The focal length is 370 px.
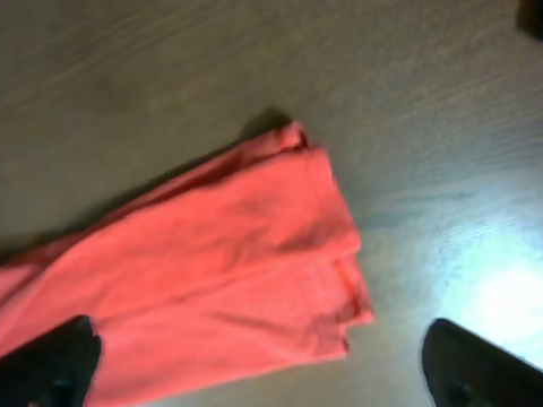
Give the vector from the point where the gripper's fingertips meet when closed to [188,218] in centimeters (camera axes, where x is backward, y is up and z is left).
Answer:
(-14.7, 2.4, 5.2)

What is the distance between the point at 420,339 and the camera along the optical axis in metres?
0.279

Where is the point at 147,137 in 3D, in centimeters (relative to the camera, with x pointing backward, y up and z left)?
(-24.8, 4.5, 8.5)

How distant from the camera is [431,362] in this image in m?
0.092

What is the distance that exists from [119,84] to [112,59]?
0.053ft

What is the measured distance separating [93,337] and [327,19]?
216 mm

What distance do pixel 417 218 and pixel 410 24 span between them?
12.5 cm

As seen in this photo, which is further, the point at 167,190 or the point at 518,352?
the point at 518,352

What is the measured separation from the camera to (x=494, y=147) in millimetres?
243

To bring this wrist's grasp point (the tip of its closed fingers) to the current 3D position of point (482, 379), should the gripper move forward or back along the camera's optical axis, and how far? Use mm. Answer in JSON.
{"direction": "back", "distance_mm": 22}

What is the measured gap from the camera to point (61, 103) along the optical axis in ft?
0.801

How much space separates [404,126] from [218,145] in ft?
0.403

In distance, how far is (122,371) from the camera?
27.7cm

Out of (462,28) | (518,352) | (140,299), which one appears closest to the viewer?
(462,28)

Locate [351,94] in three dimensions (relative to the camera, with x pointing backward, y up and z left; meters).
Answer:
(-0.237, 0.070, -0.051)

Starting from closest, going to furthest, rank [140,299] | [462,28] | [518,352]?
[462,28], [140,299], [518,352]

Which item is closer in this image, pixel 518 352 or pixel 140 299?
pixel 140 299

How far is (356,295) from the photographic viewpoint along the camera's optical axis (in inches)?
10.36

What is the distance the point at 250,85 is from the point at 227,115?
0.081 feet

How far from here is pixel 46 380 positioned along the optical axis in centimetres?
7.2

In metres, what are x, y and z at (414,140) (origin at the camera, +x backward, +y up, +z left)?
(-0.243, 0.041, -0.094)

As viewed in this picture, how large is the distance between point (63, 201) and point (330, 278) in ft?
0.654

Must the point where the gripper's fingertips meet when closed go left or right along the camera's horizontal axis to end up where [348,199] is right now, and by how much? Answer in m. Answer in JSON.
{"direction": "right", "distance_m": 0.056}

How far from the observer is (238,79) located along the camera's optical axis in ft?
0.778

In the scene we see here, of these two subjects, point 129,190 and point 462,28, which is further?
point 129,190

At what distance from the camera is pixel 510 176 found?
0.247 meters

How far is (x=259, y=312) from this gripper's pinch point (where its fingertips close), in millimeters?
175
